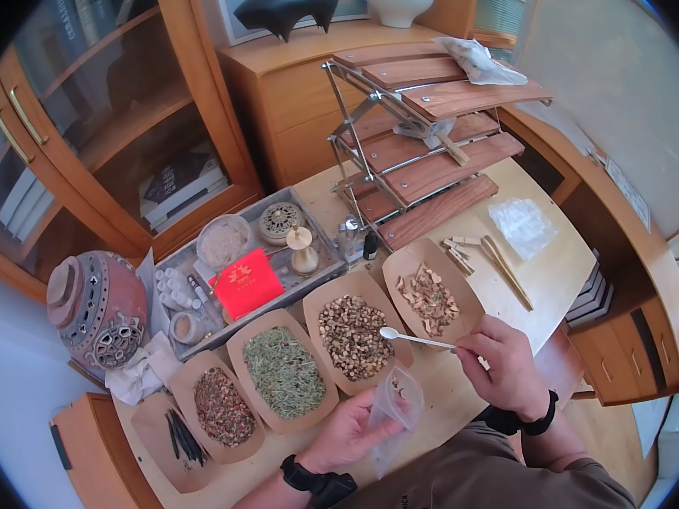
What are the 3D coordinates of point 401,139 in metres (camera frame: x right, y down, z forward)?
(0.090, -0.169, 0.349)

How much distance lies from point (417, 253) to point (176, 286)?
15.89 inches

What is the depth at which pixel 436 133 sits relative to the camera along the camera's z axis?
0.321 meters

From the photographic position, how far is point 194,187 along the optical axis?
0.606m

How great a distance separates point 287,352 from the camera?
356 mm

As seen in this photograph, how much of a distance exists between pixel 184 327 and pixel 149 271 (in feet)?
0.442

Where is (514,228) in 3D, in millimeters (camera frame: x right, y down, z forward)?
(352, -54, 441)

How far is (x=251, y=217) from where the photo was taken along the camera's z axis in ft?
1.437

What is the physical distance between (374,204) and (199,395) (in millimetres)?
434

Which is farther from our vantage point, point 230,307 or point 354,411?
point 230,307

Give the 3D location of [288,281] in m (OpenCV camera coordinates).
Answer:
(-0.081, 0.044, 0.413)

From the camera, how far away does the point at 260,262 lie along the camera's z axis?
1.219 ft

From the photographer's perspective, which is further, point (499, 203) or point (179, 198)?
point (179, 198)

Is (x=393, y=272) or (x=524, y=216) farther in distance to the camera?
(x=524, y=216)

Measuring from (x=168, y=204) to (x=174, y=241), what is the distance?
106 mm

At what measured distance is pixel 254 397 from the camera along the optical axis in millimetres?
319

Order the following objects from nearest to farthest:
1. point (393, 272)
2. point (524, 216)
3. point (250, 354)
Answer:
point (250, 354), point (393, 272), point (524, 216)

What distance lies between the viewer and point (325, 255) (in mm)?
433

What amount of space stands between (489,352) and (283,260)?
1.105 ft

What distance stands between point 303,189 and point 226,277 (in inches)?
9.29

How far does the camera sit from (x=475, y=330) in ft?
0.894

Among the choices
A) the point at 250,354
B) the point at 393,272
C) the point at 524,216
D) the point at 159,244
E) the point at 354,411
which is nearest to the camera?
the point at 354,411

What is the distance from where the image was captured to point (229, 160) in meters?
0.568
